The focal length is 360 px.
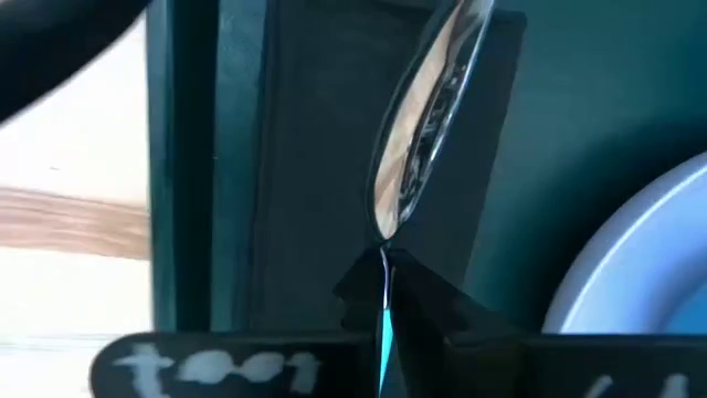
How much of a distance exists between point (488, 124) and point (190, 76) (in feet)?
0.451

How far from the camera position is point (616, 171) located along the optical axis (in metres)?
0.190

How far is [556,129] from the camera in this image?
0.596 feet

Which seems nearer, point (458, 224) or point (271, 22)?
point (271, 22)

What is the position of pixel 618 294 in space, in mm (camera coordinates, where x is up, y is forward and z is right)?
(-52, 202, 150)

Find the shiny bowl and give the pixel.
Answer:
(425, 122)

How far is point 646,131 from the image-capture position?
0.186 metres

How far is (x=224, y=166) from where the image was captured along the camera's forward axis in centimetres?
16.4

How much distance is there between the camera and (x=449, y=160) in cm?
17.6

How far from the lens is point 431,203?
180 mm

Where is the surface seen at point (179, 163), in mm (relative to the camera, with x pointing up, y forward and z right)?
(18, 159, -79)

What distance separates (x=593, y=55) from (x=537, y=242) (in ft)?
0.322

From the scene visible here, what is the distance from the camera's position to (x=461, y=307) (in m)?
0.068

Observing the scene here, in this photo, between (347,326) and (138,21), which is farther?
(138,21)

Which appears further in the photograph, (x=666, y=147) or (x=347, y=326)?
(x=666, y=147)

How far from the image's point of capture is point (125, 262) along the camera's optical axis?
0.580 ft

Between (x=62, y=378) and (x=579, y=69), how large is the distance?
0.313 m

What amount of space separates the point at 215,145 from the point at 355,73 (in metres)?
0.070
